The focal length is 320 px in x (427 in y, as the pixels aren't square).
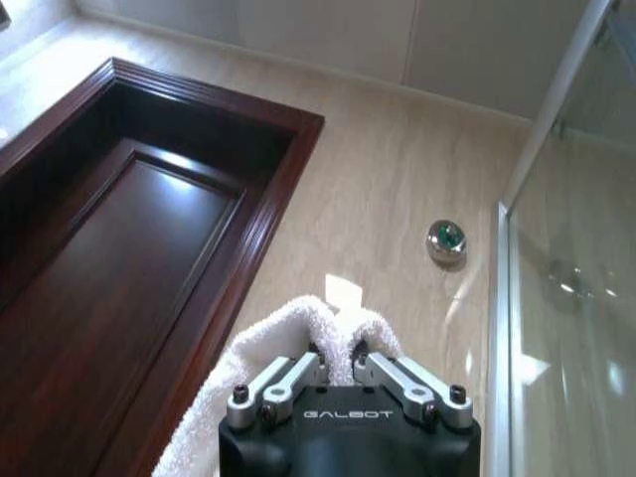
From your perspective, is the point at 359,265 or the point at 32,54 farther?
the point at 32,54

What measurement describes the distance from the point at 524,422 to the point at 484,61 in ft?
2.57

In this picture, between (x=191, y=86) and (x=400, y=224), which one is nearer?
(x=400, y=224)

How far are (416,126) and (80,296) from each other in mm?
1007

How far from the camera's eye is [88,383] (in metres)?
0.71

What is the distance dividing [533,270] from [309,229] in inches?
19.16

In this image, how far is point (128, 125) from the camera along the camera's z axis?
1.17 m

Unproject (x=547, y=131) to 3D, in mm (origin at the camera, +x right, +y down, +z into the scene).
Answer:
(458, -172, 651)

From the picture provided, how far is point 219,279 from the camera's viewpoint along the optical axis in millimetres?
855

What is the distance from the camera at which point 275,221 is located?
81.2 cm

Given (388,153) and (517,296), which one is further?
(388,153)

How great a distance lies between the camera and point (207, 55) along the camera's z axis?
4.056ft

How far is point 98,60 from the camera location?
123.0 cm

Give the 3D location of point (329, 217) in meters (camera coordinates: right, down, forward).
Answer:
(0.022, -0.053, 0.827)

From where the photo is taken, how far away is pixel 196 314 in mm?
801

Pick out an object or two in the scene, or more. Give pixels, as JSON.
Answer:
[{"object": "towel", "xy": [297, 333]}]

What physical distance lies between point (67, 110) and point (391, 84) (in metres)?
1.06

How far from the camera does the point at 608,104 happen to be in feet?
1.65
